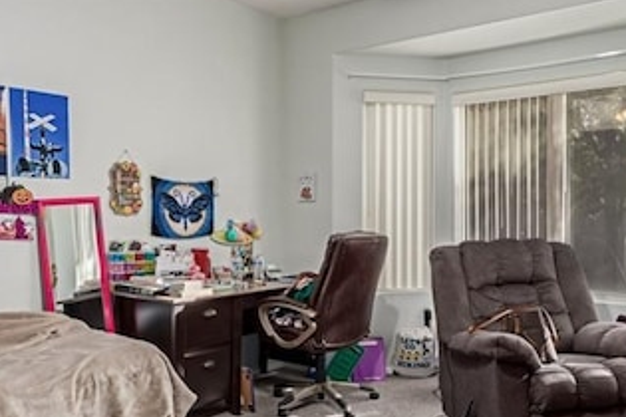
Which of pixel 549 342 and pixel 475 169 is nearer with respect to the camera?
pixel 549 342

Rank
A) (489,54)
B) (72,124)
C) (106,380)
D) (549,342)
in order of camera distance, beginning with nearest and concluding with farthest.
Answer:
(106,380), (549,342), (72,124), (489,54)

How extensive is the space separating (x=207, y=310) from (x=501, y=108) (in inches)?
102

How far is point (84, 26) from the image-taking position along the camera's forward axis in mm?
3789

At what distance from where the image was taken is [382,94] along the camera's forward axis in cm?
493

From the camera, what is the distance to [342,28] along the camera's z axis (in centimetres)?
481

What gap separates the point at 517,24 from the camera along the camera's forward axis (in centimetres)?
404

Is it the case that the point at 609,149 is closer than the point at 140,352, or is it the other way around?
the point at 140,352

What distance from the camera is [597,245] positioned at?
14.2 ft

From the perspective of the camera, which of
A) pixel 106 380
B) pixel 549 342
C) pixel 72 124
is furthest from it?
pixel 72 124

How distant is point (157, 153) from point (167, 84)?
0.46m

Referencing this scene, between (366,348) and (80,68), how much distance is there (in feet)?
8.39

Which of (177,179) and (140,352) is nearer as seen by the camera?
(140,352)

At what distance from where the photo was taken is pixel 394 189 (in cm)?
501

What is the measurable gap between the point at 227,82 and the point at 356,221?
138cm

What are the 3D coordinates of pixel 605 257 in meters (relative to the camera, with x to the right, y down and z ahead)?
(1.99, 0.33, 4.30)

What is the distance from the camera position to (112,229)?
3.95 metres

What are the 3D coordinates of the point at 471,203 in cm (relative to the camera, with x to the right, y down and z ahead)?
(122, -4, 491)

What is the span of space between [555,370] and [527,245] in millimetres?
1012

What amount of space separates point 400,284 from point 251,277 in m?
1.25

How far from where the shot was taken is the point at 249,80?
4.88 m

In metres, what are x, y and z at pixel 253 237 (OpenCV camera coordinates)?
(-0.40, 0.20, 4.52)

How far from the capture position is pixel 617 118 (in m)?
4.24
